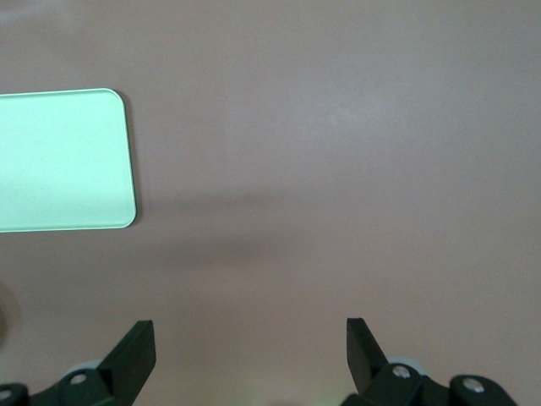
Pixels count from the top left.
Operator: depth of the spot at column 410, row 338
I need it in cm. Digits only.
Robot: 65.8
Operator: Where along the depth axis is the spot at column 253, row 359, counting from the camera, in cm? Digits only.
Robot: 68.9
Operator: Range to the spot at column 458, row 48, in cm? Digits only.
Robot: 56.2
